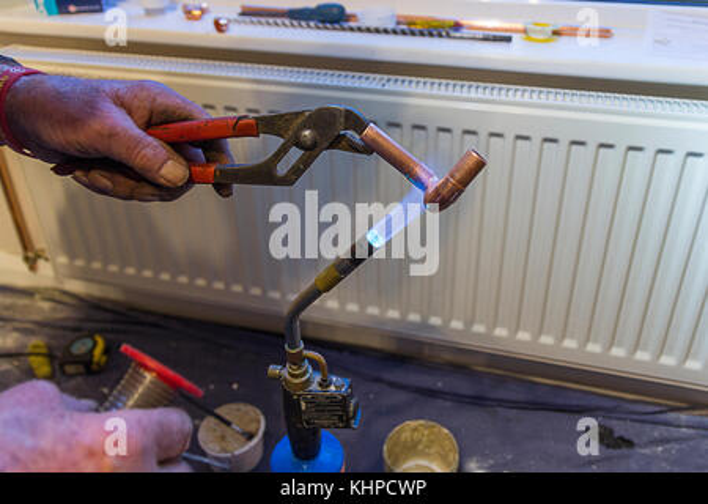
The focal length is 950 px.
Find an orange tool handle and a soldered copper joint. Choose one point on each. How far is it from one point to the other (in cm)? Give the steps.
Orange tool handle: at (205, 129), depth ≈ 77.5 cm
Soldered copper joint: at (422, 172), depth ≈ 71.5 cm
Offset across the image ≈ 17.8 cm
Depth offset = 77.5 - 71.5 = 6.0 cm
Total distance = sqrt(offset across the image^2 + depth offset^2) = sqrt(17.8^2 + 6.0^2) = 18.8 cm
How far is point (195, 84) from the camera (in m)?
1.075
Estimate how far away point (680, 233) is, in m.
1.010
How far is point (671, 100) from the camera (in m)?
0.980
